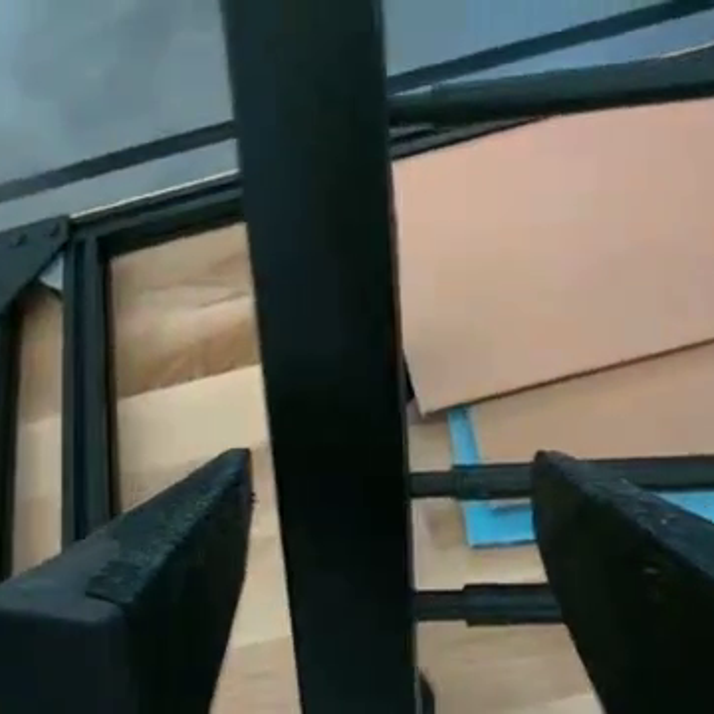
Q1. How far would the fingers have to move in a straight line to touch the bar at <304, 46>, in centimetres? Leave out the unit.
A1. 6.7

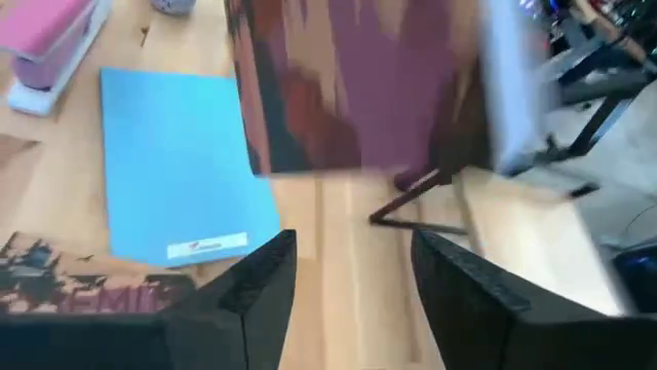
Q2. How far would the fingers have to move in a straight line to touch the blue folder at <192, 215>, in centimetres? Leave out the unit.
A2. 25.5

